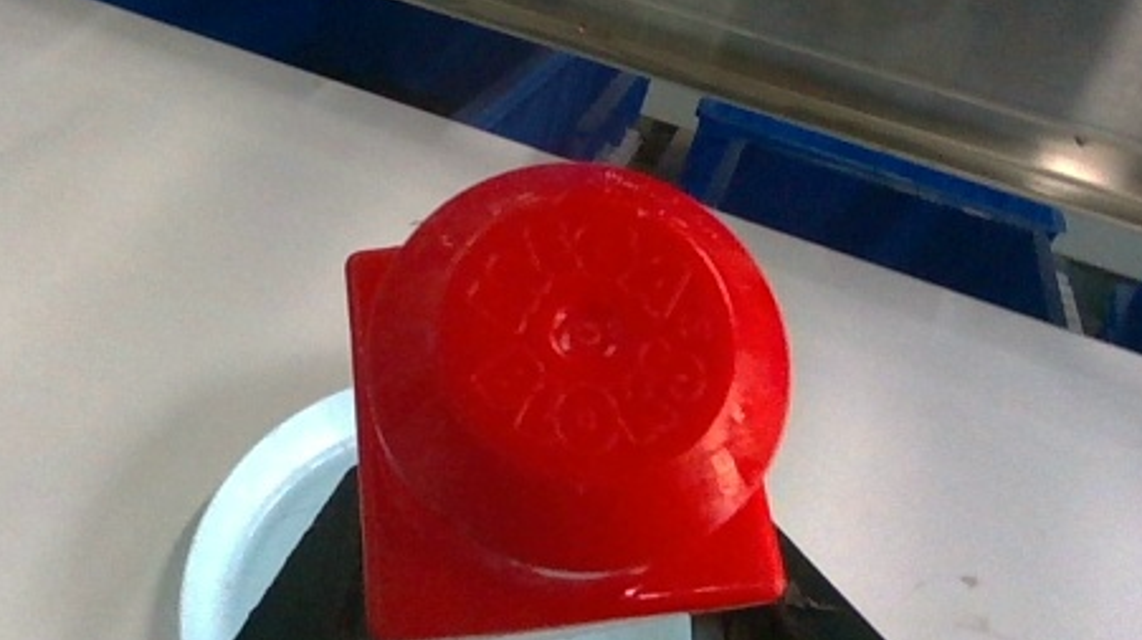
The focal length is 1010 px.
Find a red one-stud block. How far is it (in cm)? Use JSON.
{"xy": [573, 368], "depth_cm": 6.7}
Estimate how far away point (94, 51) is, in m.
0.572
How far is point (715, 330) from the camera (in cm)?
6.9
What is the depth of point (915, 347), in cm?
46.4
